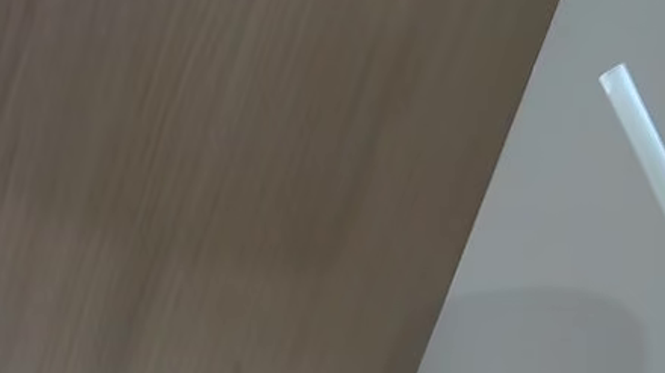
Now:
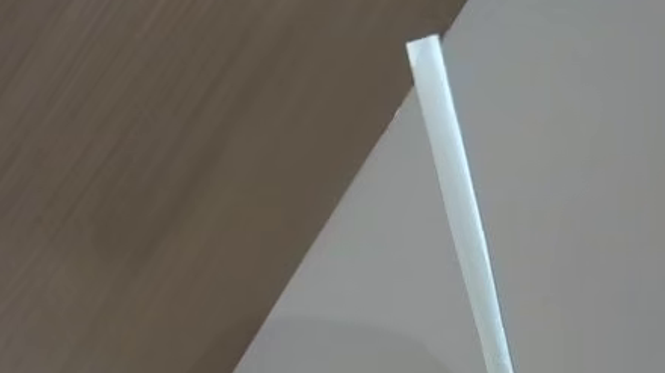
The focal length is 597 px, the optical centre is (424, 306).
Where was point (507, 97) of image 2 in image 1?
[643, 31]
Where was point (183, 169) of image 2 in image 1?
[348, 180]
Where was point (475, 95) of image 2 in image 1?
[609, 39]
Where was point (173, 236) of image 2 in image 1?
[350, 239]
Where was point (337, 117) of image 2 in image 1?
[475, 98]
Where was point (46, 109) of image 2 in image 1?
[235, 157]
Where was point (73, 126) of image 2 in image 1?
[256, 165]
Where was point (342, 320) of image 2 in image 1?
[516, 289]
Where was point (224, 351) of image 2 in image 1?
[415, 334]
